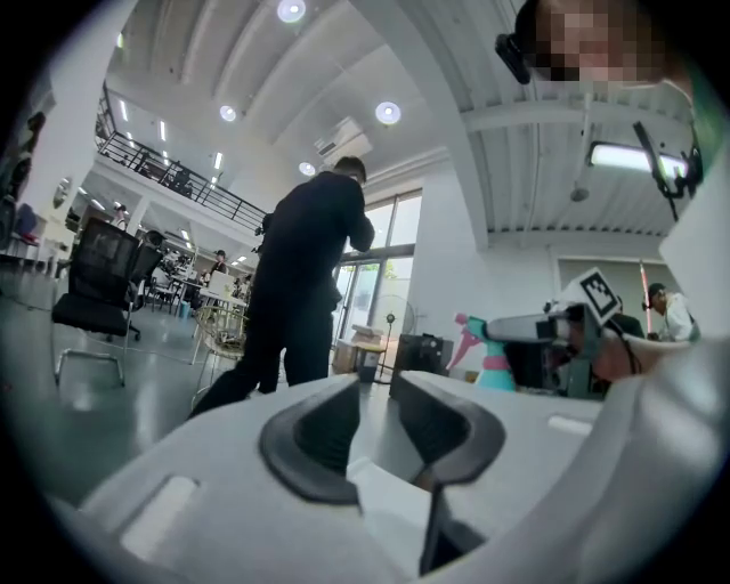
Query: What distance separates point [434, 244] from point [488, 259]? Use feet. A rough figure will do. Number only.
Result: 3
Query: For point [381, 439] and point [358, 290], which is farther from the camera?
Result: point [358, 290]
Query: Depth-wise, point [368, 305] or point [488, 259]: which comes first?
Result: point [488, 259]
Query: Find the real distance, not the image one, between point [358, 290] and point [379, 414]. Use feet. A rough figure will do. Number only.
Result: 10
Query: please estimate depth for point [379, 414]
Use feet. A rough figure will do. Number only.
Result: 5
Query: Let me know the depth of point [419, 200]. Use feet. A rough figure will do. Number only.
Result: 13
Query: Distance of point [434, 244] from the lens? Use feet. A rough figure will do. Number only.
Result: 10
